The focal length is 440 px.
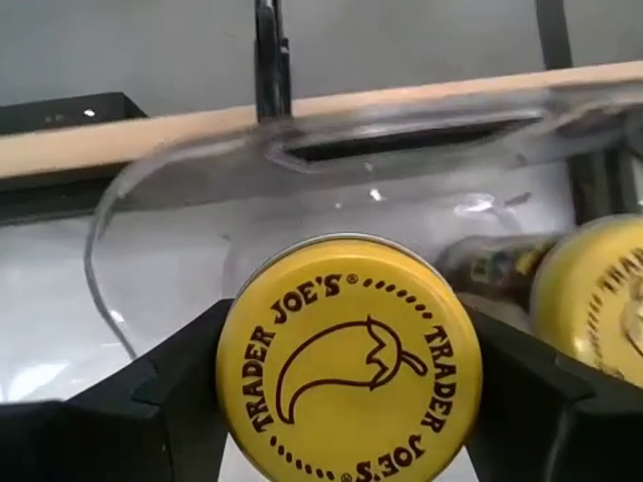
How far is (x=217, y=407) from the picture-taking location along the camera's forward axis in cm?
8.0

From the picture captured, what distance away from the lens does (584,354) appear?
9.9 cm

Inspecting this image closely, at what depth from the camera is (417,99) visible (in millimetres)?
221

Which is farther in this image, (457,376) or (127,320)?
(127,320)

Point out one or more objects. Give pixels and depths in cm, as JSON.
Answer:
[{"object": "yellow-lidded jar", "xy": [348, 360], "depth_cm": 7.8}]

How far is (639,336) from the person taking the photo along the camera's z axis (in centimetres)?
9.8

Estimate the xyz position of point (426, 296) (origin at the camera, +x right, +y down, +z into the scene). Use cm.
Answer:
(1.8, 1.0, 7.8)

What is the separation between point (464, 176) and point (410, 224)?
0.036 meters

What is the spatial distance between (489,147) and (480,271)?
89mm

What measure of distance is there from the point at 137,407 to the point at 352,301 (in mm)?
39

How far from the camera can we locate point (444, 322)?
0.078 m

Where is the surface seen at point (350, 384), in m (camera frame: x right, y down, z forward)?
(0.005, 0.026, 0.078)

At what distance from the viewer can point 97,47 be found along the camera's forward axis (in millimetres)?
638

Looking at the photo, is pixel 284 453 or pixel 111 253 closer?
pixel 284 453

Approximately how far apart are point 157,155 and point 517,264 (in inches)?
6.38

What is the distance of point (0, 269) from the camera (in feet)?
0.691

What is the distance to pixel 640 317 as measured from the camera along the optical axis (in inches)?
3.88
